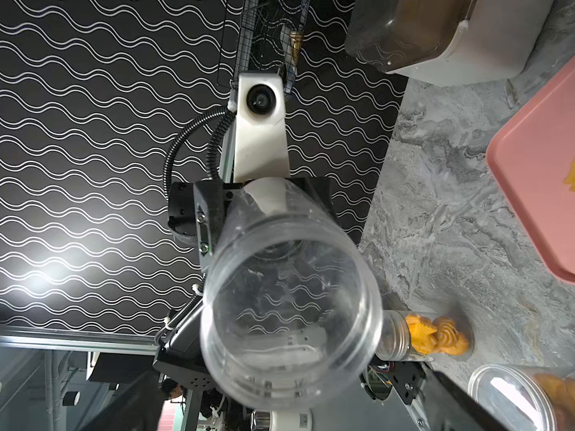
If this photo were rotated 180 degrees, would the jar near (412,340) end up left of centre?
yes
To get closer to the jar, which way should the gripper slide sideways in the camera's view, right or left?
right
